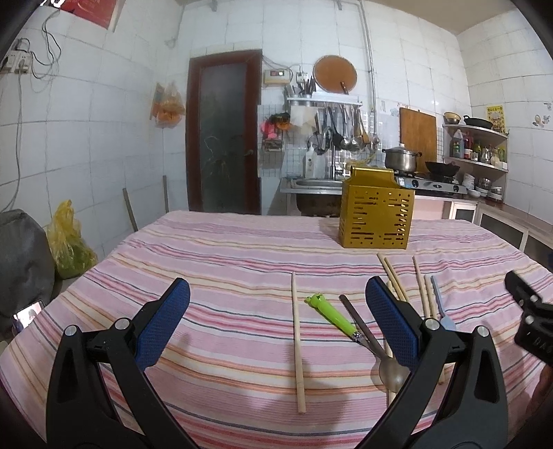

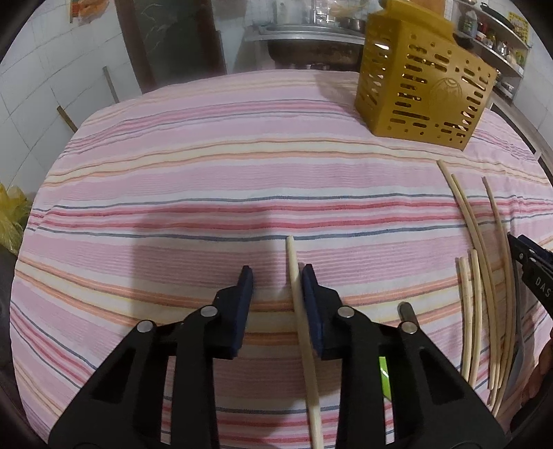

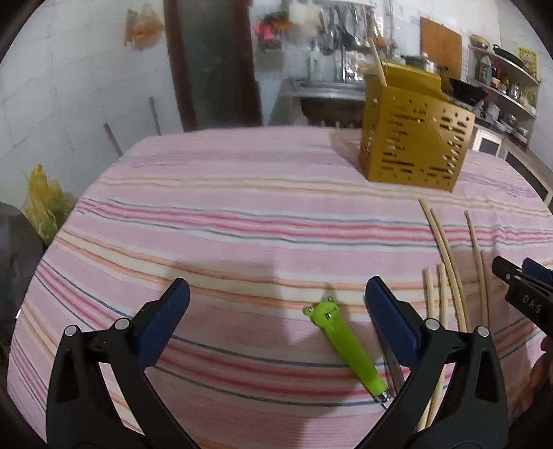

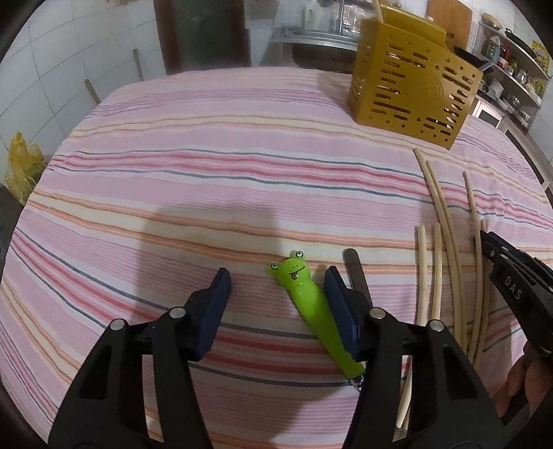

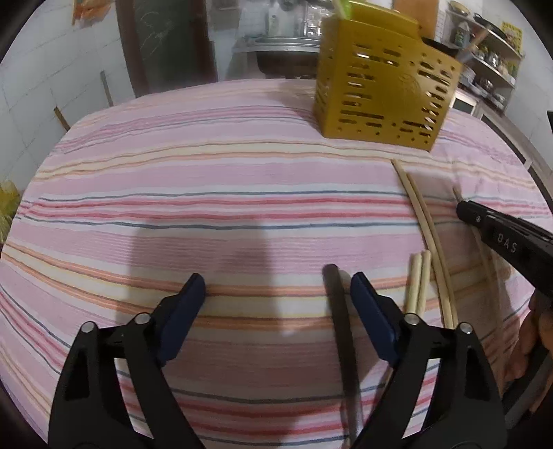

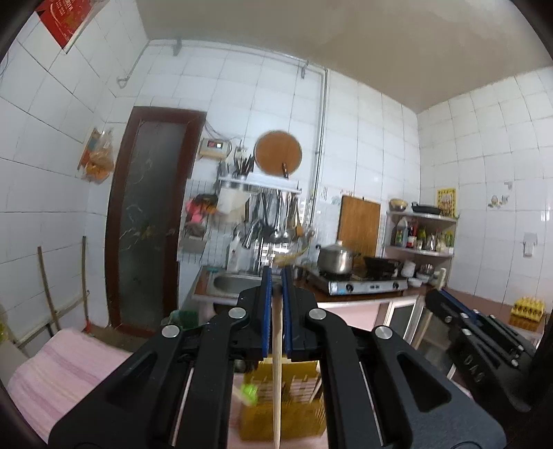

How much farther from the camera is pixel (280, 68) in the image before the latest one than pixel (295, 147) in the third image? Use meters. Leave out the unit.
0.47

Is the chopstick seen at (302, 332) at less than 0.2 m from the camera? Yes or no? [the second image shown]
Yes

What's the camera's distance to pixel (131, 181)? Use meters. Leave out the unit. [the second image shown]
0.17

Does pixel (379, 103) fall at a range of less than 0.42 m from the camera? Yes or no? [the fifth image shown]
Yes

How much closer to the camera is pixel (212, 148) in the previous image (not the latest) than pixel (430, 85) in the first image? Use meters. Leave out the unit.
1.16

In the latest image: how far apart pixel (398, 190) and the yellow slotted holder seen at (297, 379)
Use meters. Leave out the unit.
2.09

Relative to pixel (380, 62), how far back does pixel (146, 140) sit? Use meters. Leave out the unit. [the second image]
0.05

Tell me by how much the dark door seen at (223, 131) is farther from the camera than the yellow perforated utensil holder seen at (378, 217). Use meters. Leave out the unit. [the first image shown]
1.24

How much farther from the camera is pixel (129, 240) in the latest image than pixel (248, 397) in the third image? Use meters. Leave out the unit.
1.25

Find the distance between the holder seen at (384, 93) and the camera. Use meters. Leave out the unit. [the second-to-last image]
0.16

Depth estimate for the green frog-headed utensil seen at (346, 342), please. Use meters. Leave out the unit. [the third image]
0.12

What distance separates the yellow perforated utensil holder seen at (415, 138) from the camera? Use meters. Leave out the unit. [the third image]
0.21

